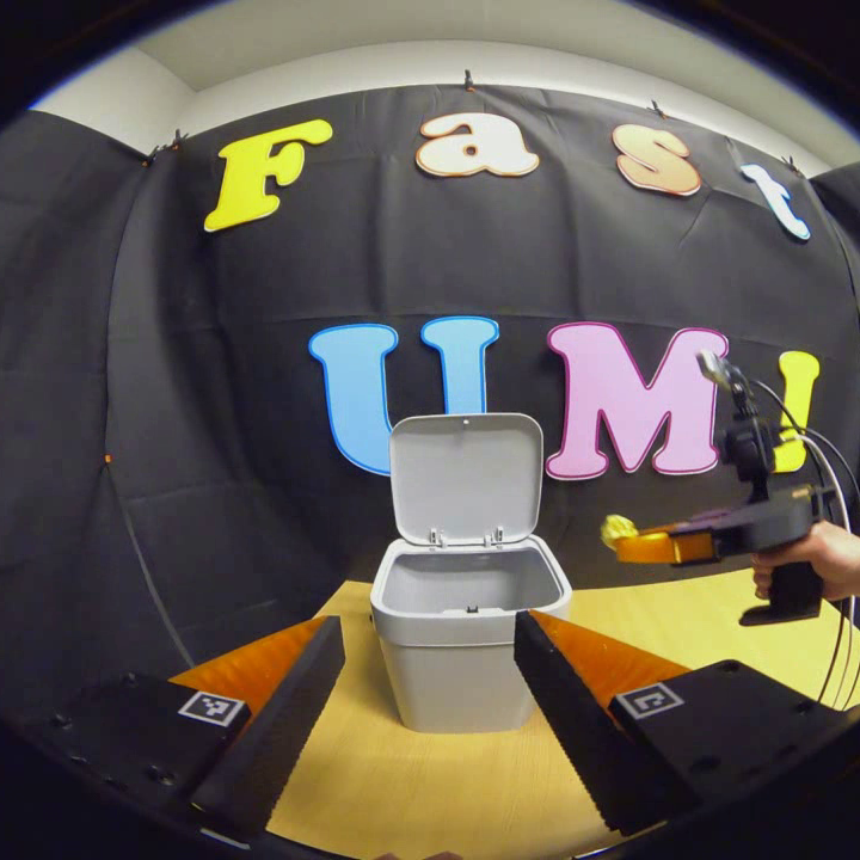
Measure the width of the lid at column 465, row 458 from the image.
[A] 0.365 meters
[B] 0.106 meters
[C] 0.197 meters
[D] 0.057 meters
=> C
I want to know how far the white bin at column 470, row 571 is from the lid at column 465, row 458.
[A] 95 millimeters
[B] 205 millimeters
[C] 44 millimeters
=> B
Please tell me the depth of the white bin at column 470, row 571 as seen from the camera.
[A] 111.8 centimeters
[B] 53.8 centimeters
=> B
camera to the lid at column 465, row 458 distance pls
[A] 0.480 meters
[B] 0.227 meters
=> A
